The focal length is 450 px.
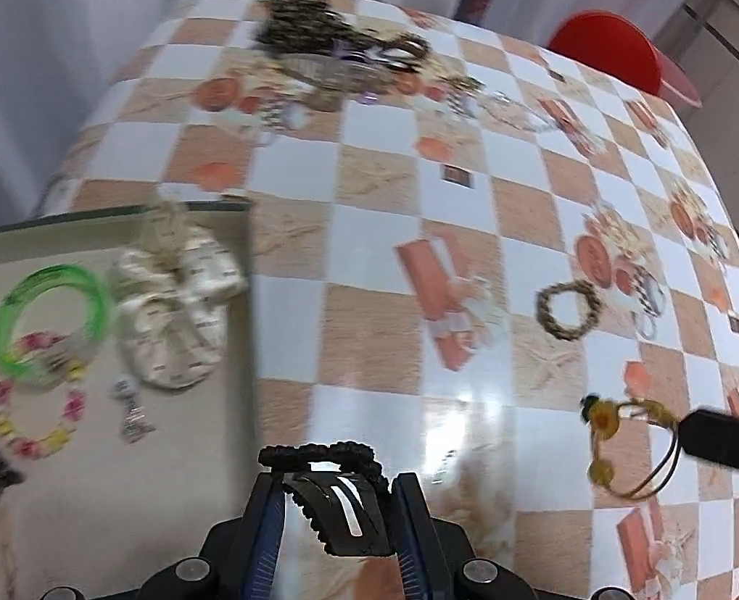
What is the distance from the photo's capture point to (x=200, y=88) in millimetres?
345

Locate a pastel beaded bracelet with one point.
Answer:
(40, 417)

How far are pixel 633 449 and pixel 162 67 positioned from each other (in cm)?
51.5

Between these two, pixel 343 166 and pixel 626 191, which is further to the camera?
pixel 626 191

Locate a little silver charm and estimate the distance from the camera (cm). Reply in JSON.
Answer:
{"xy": [130, 412], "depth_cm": 20.9}

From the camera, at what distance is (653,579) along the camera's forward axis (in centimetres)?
23.0

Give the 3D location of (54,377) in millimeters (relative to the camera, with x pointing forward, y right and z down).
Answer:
(198, -171, 36)

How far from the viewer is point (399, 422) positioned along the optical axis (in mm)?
248

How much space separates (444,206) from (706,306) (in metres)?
0.302

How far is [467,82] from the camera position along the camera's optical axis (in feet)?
1.420

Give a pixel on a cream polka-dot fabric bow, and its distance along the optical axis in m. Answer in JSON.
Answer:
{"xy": [178, 310], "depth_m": 0.220}

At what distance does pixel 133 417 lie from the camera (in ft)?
0.685

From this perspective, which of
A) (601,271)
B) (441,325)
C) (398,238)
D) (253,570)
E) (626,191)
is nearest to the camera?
(253,570)

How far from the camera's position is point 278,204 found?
30.1 cm

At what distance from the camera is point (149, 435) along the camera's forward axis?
0.207 metres

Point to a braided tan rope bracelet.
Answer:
(570, 309)

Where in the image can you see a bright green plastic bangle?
[54,318]

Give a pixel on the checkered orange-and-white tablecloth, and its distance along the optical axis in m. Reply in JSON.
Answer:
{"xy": [405, 348], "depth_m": 0.271}

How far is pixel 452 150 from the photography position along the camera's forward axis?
370 millimetres

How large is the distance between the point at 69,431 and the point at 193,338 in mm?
89

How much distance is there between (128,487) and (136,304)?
9.7 centimetres

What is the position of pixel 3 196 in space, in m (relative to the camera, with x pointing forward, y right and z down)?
(0.383, -0.418, -0.142)

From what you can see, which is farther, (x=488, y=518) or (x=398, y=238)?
(x=398, y=238)
